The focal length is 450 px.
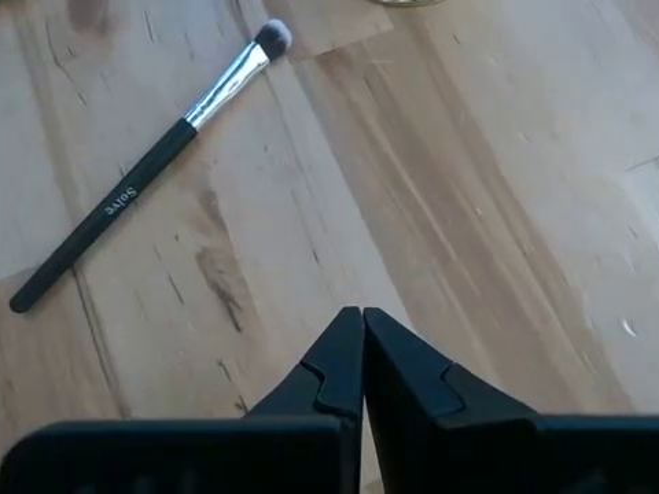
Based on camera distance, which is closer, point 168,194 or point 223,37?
point 168,194

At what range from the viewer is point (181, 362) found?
140 mm

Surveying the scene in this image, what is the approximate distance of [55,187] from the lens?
158mm

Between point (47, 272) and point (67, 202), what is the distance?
27mm

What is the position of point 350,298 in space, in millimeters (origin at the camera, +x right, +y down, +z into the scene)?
(7, 17, 146)

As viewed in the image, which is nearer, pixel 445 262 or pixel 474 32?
pixel 445 262

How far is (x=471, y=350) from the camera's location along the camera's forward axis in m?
0.141

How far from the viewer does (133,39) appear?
0.177 m

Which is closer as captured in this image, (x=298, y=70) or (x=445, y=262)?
(x=445, y=262)

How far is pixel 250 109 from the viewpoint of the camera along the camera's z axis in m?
0.167

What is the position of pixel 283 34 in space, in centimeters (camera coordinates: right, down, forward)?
(-1.8, -8.1, 17.1)

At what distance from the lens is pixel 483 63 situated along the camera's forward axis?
0.567 feet

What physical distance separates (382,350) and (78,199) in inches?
5.05

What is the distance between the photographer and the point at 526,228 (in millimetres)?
153

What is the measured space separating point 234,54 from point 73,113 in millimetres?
65

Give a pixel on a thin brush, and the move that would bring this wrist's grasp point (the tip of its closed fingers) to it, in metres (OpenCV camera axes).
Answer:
(139, 179), offset (-0.075, -0.042, 0.044)

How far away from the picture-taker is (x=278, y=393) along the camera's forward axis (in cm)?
6.5

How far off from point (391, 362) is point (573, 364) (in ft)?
0.301
